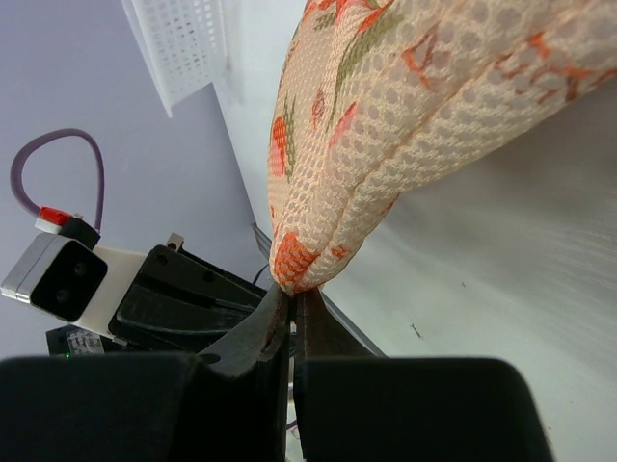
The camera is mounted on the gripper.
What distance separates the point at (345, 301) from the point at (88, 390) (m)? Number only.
0.409
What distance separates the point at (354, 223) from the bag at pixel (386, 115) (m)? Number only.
0.032
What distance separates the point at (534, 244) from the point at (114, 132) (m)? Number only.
0.747
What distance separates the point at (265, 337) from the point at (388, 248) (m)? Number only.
0.213
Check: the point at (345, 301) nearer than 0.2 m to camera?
No.
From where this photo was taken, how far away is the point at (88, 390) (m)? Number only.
0.034
